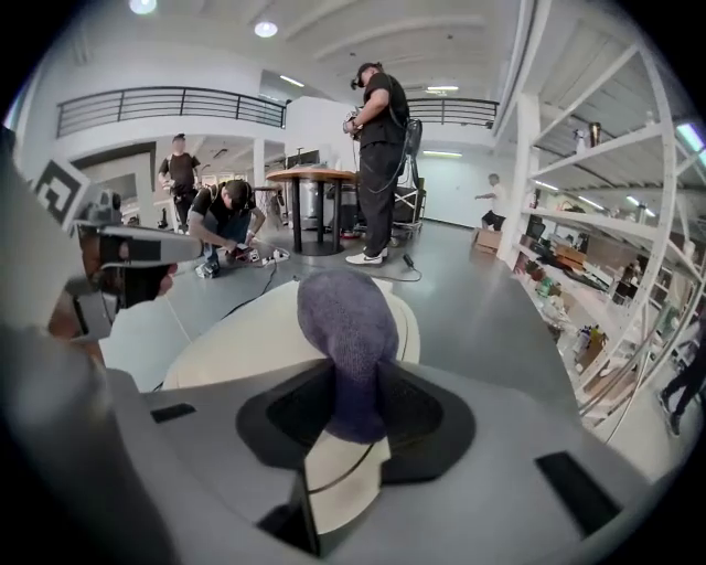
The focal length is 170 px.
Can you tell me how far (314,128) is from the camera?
333.8 centimetres

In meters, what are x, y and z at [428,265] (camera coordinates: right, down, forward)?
(0.691, -0.098, 1.469)

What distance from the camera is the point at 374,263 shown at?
1.358 metres

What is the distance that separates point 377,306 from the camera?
4.55 inches

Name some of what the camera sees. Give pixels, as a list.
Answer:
- dark purple knitted cloth [344,331]

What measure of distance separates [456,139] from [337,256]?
14.537 ft

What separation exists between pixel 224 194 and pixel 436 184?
5388mm

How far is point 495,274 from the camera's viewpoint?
54.41 inches

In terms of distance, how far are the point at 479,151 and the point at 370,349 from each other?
586.4 cm

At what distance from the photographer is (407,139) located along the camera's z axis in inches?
37.12

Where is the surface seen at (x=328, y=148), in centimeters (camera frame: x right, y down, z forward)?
(-58.3, -286.1, 317.5)

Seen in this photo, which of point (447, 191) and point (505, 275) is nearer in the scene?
point (505, 275)

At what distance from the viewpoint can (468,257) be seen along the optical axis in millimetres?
1801

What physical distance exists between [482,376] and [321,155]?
434.4 centimetres

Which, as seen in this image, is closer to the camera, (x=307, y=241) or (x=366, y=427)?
(x=366, y=427)

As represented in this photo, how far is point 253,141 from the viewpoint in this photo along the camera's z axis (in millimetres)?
3587

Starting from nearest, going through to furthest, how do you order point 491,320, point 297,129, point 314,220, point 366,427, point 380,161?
point 366,427 < point 491,320 < point 380,161 < point 314,220 < point 297,129

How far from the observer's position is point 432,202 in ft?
15.487
